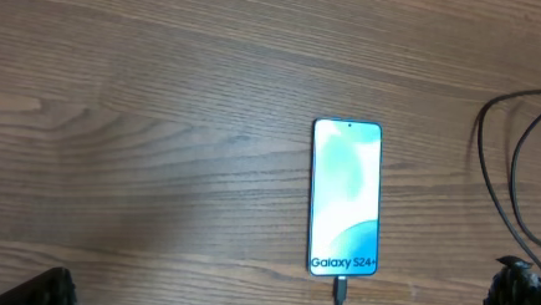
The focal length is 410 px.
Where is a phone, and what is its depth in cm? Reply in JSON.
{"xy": [346, 197], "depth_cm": 41.2}
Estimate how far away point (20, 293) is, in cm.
7.8
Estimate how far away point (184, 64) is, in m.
0.385
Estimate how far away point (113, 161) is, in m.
0.363
